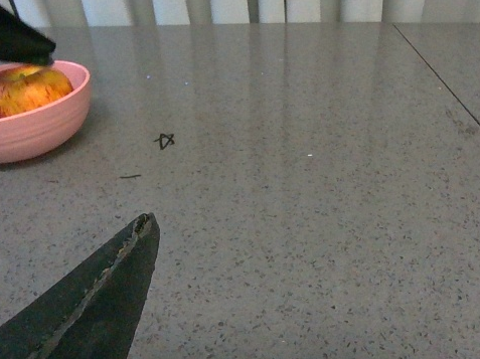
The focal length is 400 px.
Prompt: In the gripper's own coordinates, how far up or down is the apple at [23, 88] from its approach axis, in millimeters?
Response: Down by 66 millimeters

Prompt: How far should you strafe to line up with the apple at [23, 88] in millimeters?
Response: Left by 220 millimeters

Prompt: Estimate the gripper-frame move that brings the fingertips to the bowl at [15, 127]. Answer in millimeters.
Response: Left by 204 millimeters, down by 77 millimeters, forward by 183 millimeters

